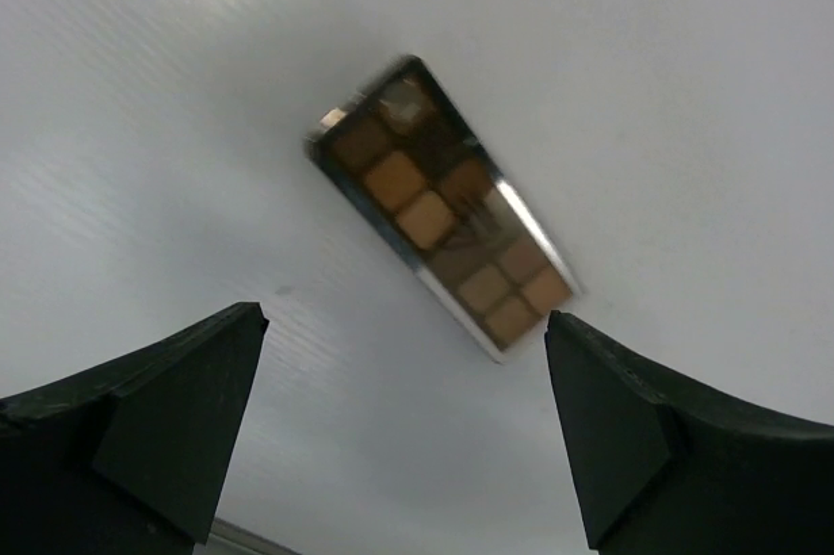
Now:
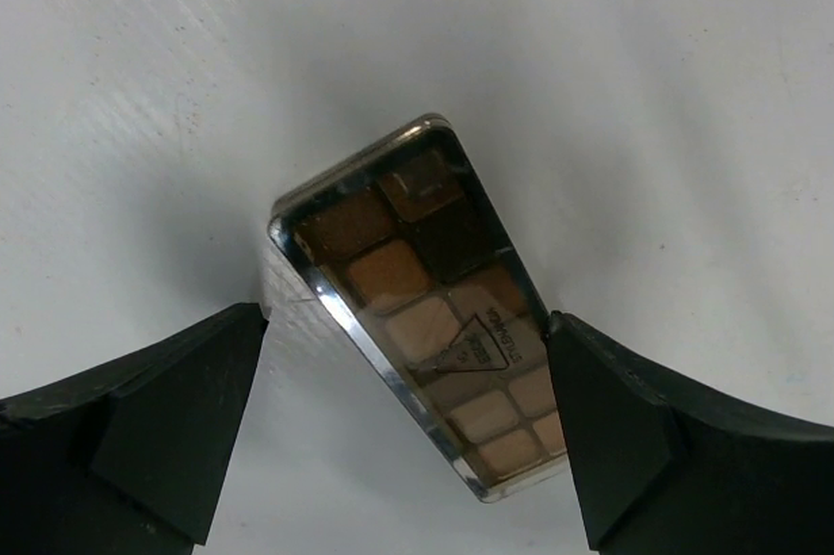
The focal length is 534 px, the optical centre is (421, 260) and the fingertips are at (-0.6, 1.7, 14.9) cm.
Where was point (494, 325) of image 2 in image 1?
[476, 204]
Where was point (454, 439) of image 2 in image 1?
[467, 312]
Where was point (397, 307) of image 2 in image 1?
[404, 205]
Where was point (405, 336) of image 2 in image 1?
[413, 228]
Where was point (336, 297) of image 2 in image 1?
[363, 201]
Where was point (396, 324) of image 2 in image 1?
[405, 219]
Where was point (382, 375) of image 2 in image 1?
[404, 262]
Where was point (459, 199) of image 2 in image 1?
[434, 112]
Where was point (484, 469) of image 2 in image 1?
[494, 335]
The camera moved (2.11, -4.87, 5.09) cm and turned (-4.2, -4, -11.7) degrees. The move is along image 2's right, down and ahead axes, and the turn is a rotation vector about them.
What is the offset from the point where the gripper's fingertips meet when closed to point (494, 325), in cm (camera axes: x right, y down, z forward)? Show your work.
In image 1: (476, 204)
Lens distortion: small
Corrected for the turn = (476, 204) rotated by (4.2, 4, 11.7) degrees = (529, 180)
Disparity in y = 180 - 325 = -145 px
Pixels from centre = 180 - 260 = -80 px
Depth = (focal length * move down - pixels from centre * move ahead) / disparity = (534 * (-4.87) - (-80) * 5.09) / (-145) = (-2600.58 - (-407.2)) / (-145) = -2193.38 / (-145) = 15.1 cm
Right of the camera = (x - centre x) * depth / focal length = (494 - 421) * 15.1 / 534 = 2.1 cm
Down from the camera = (y - centre y) * depth / focal length = (325 - 260) * 15.1 / 534 = 1.8 cm
From the fingertips = (right, down, depth) - fingertips = (2.1, 1.8, 15.1) - (-0.6, 1.7, 14.9) = (2.7, 0.1, 0.2) cm
Between the fingers? maybe
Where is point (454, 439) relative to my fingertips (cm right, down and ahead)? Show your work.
In image 1: (467, 312)
Lens distortion: small
Corrected for the turn = (467, 312) rotated by (4.2, 4, 11.7) degrees = (497, 285)
Disparity in y = 285 - 439 = -154 px
Pixels from centre = 285 - 260 = 25 px
Depth = (focal length * move down - pixels from centre * move ahead) / disparity = (534 * (-4.87) - 25 * 5.09) / (-154) = (-2600.58 - 127.25) / (-154) = -2727.83 / (-154) = 17.7 cm
Right of the camera = (x - centre x) * depth / focal length = (454 - 421) * 17.7 / 534 = 1.1 cm
Down from the camera = (y - centre y) * depth / focal length = (439 - 260) * 17.7 / 534 = 5.9 cm
From the fingertips = (right, down, depth) - fingertips = (1.1, 5.9, 17.7) - (-0.6, 1.7, 14.9) = (1.7, 4.2, 2.8) cm
Between the fingers? no
